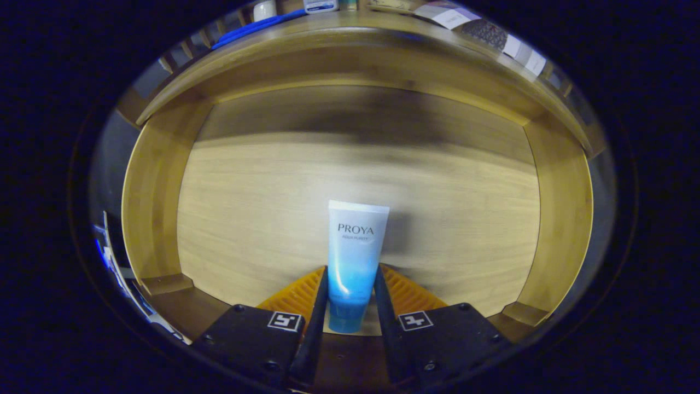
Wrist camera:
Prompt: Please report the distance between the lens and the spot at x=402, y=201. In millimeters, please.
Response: 147

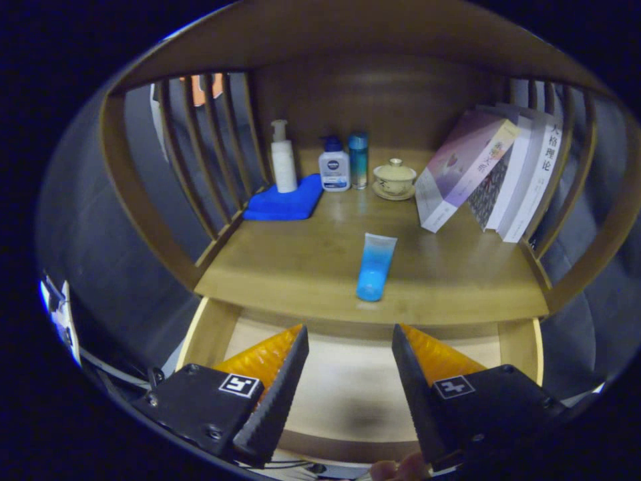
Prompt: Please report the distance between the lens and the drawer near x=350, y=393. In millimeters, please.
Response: 238

